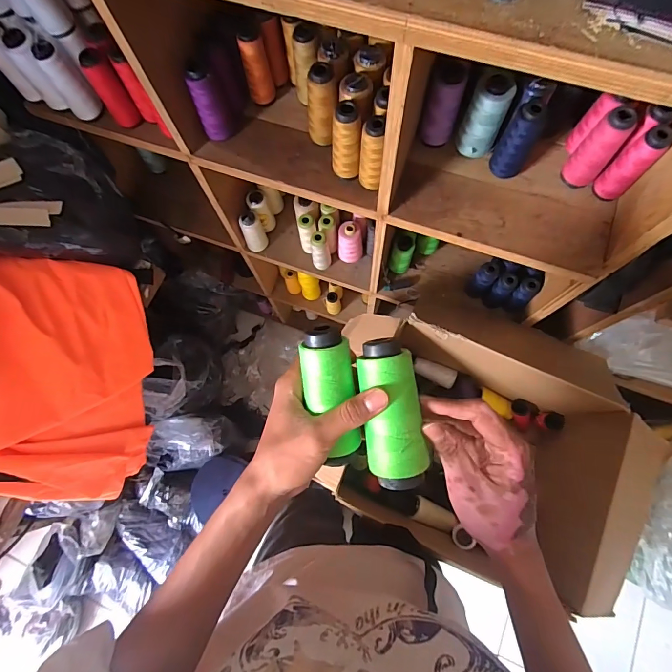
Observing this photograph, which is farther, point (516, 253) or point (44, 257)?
point (44, 257)

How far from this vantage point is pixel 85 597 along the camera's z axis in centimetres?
122.5

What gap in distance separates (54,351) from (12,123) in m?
0.404

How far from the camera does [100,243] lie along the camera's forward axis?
29.69 inches

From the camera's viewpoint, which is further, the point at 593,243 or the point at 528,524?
the point at 593,243

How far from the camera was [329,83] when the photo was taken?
1.749 feet

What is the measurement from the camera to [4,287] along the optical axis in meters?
0.652

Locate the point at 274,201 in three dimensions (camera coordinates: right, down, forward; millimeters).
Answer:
(-145, -318, 913)

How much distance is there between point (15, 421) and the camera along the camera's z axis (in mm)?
691

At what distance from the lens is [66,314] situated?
28.86 inches

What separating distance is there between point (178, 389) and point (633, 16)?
1.051m

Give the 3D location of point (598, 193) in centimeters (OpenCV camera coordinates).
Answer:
(39.4, -21.3, 57.7)

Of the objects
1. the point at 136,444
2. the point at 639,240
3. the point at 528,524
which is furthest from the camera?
the point at 136,444

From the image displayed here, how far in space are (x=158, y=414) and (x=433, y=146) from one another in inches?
42.25

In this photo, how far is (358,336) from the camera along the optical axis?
0.804 metres

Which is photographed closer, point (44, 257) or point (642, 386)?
point (44, 257)

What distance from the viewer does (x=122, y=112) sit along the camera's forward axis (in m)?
0.617

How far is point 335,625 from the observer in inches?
13.00

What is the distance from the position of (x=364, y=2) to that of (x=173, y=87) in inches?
13.21

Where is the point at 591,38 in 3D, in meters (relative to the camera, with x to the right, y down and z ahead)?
(0.200, -0.232, 0.302)

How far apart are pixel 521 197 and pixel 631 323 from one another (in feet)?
1.259

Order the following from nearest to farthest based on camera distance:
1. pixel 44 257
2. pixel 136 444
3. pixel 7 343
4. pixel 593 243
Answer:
pixel 593 243 < pixel 7 343 < pixel 44 257 < pixel 136 444

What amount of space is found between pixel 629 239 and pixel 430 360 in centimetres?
48.6
